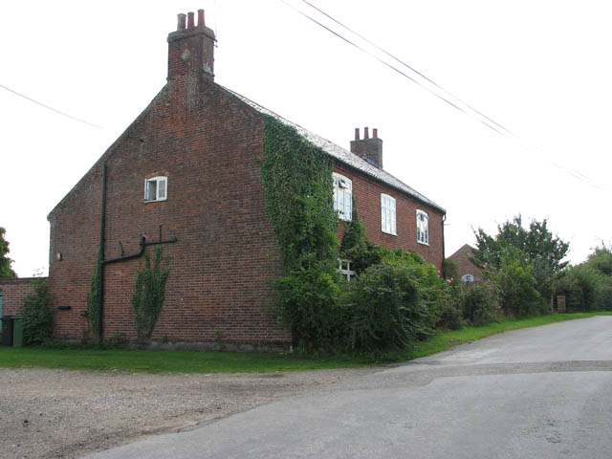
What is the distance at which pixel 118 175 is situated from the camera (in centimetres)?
1975

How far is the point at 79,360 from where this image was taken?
50.3ft

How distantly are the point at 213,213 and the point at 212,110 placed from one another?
324 centimetres

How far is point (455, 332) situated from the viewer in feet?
63.0

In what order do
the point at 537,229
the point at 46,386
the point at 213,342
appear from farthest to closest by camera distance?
the point at 537,229 → the point at 213,342 → the point at 46,386

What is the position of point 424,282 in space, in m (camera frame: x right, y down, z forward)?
(3.24, 1.45, 15.92)

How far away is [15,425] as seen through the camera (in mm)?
7734

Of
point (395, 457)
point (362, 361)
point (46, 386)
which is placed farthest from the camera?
point (362, 361)

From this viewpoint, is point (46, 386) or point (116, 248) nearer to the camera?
point (46, 386)

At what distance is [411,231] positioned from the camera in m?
24.3

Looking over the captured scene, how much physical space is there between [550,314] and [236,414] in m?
27.4

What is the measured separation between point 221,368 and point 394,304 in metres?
4.27

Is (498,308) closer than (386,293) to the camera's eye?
No

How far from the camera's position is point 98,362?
14562 mm

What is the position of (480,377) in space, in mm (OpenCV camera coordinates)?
(3071, 2600, 10227)

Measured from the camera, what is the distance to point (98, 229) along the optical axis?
19750 mm

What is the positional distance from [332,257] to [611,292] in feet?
104

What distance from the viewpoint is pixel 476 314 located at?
2200 centimetres

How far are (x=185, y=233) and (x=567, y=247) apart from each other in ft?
115

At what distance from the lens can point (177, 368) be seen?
13273mm

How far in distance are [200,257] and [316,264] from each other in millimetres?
4098

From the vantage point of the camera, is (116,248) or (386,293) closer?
(386,293)

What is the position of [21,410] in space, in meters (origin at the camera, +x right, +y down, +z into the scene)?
(-4.22, 2.69, 8.62)
